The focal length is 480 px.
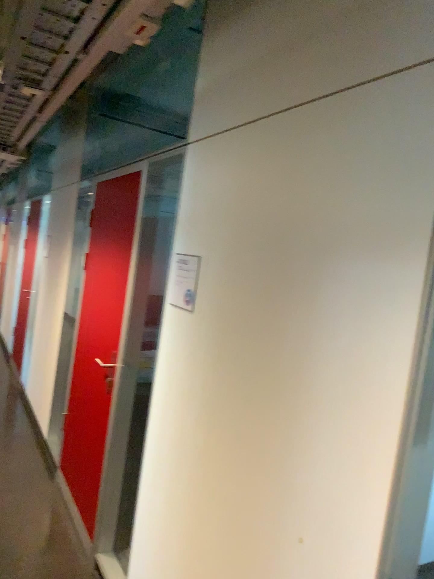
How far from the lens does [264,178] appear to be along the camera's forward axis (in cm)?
143

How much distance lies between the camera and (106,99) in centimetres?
388

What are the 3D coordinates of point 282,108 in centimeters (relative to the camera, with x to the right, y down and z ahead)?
(19, -50, 137)

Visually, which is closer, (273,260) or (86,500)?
(273,260)

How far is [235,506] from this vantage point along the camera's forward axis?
139 cm

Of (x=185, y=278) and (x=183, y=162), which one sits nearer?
(x=185, y=278)

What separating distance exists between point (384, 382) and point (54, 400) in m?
3.04

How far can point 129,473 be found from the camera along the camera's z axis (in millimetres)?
2404

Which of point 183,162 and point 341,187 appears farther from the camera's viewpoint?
point 183,162

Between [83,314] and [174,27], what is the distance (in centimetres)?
217

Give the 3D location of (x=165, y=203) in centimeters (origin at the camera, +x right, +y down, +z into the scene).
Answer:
(-25, -39, 237)

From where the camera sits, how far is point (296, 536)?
3.80ft

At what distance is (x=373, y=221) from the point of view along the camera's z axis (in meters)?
1.05

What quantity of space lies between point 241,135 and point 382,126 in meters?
0.60

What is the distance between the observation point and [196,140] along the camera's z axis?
6.15 ft

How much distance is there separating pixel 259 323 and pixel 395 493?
0.56 m

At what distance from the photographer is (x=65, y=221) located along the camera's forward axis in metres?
4.07

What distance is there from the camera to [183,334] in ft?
5.90

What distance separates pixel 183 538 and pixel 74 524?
1.44 metres

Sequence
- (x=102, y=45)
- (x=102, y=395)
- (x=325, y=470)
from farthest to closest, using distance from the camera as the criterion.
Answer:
1. (x=102, y=395)
2. (x=102, y=45)
3. (x=325, y=470)

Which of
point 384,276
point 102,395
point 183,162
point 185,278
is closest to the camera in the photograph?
point 384,276

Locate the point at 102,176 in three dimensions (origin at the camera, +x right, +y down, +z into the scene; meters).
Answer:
(-0.70, -0.65, 2.95)

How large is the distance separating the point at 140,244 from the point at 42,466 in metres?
2.07
